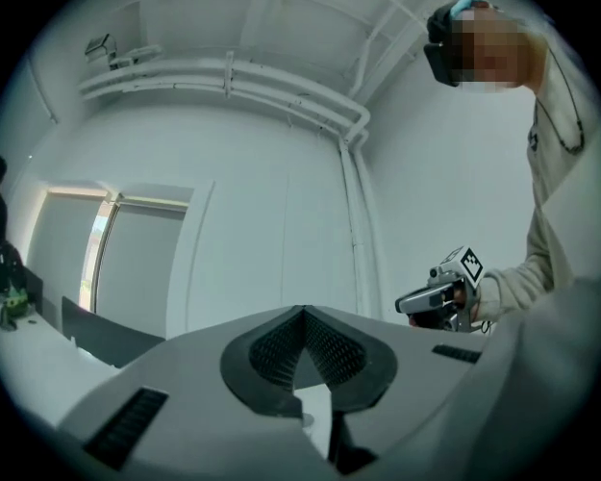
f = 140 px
1. Seen from the camera, which is farther off, the spot at (380,232) or the spot at (349,308)?
spot at (380,232)
2. What's the depth of the white wall at (272,195) in this frame (m)?
0.910
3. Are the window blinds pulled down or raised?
The window blinds are pulled down.
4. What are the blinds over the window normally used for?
They are used to block sunlight and give privacy.
5. Give me the difference in range between the spot at (297,166) and the spot at (189,318), the first being farther. [m]
0.529
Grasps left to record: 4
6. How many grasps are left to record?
There are 4 grasps left to record.
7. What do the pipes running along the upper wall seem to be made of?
White-painted metal
